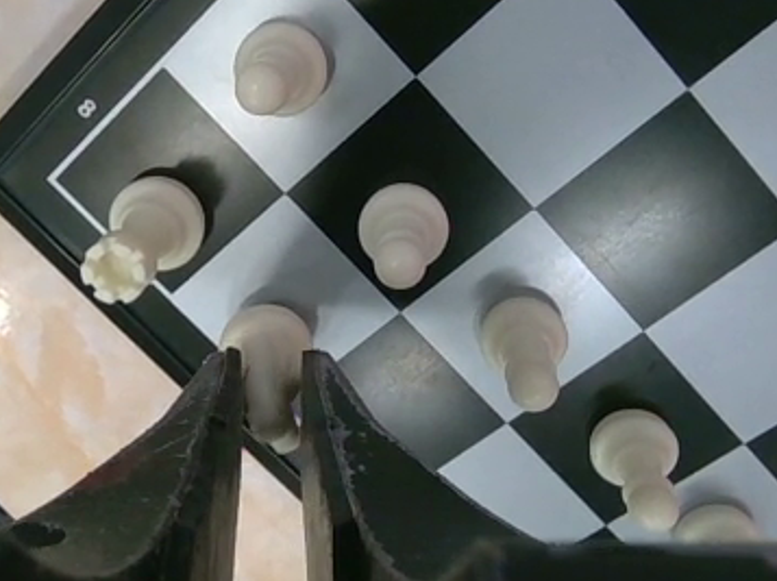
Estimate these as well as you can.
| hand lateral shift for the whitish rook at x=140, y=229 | 2cm left |
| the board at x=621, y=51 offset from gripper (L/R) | 6cm right |
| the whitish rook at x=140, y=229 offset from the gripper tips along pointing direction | 2cm |
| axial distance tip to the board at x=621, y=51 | 3cm |
